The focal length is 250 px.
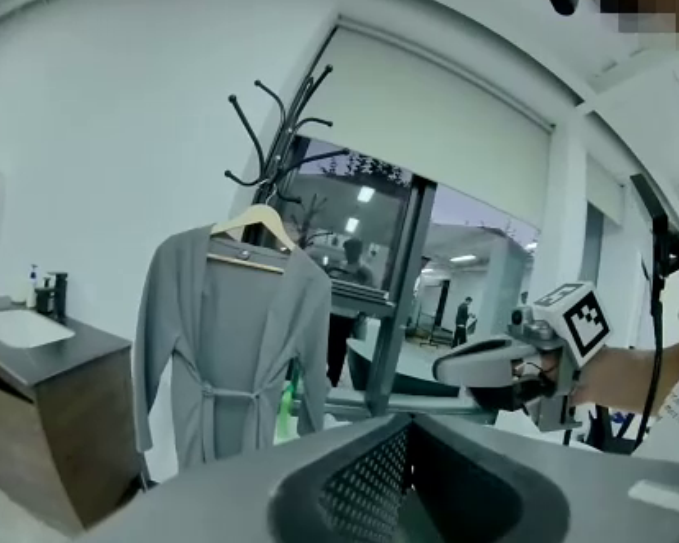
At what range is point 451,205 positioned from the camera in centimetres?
125.6

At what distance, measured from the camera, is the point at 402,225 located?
120.3 centimetres

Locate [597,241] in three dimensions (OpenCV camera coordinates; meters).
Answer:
(2.102, -0.320, 1.351)

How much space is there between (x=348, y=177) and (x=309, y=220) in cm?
29.3

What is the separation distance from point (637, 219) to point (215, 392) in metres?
2.730

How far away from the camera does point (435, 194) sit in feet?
3.797

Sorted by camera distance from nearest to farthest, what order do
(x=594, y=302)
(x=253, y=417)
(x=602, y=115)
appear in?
(x=594, y=302), (x=253, y=417), (x=602, y=115)

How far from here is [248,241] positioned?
69.5 cm

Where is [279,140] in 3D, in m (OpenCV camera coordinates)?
(-0.186, -0.378, 0.708)

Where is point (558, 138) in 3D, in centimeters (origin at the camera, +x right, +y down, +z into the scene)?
(134.2, -93.8, 111.6)

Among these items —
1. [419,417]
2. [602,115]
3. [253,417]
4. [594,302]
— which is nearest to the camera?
[419,417]

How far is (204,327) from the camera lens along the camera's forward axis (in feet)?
1.951

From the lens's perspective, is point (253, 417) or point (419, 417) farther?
point (253, 417)

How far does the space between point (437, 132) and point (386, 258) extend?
71.2 cm

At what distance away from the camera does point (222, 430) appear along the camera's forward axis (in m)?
0.587

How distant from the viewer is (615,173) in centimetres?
114.1

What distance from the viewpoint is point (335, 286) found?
3.718ft

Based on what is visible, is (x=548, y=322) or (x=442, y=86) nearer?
(x=548, y=322)

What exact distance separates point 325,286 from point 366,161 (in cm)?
84.6

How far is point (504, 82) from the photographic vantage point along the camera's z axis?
109.0 cm

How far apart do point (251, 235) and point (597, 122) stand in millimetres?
2234

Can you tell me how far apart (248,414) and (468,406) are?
1390 millimetres

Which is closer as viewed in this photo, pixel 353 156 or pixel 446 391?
pixel 353 156
